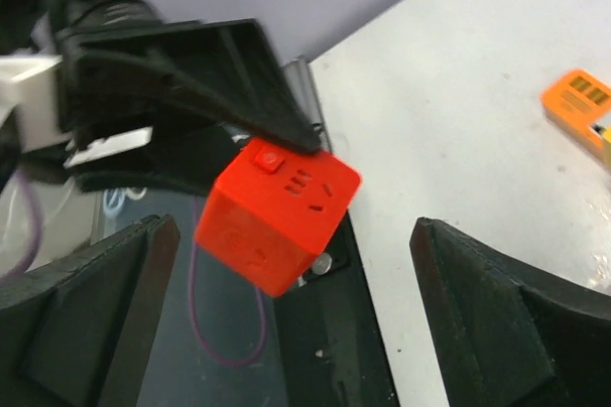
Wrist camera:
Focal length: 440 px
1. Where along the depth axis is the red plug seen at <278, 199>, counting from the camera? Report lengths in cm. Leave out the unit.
20.4
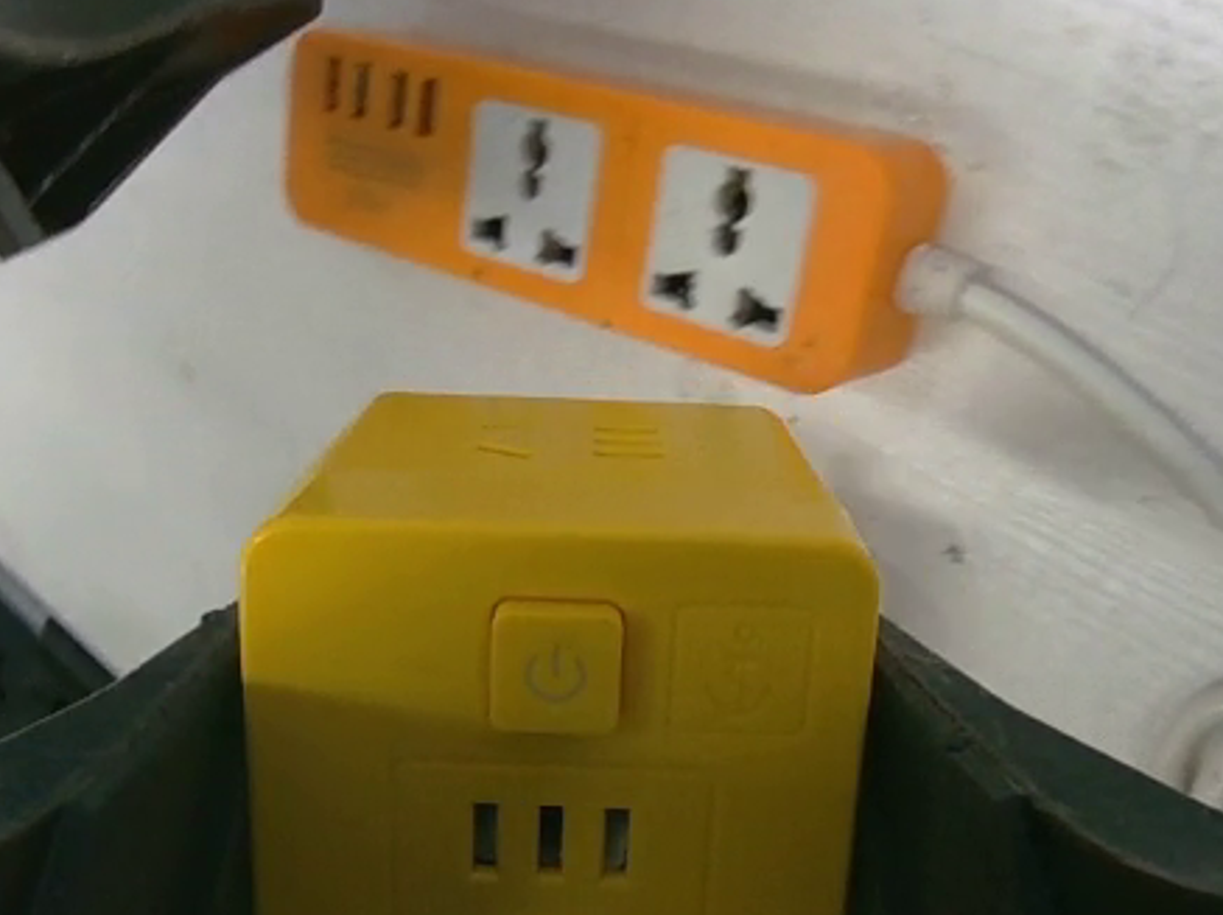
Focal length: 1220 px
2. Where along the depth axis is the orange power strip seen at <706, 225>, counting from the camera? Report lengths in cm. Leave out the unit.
24.1
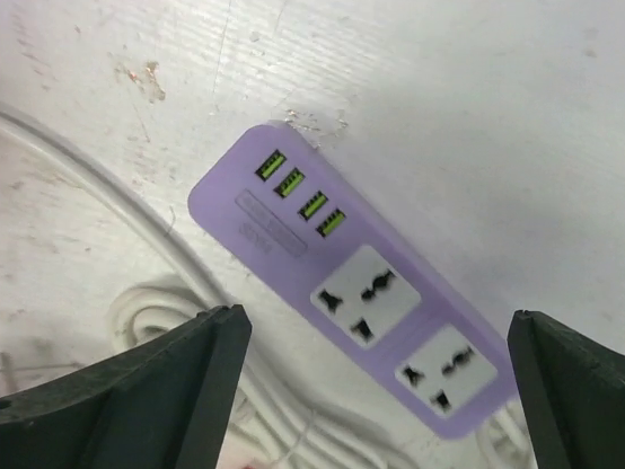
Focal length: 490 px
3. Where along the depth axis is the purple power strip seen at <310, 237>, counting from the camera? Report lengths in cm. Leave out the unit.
19.2
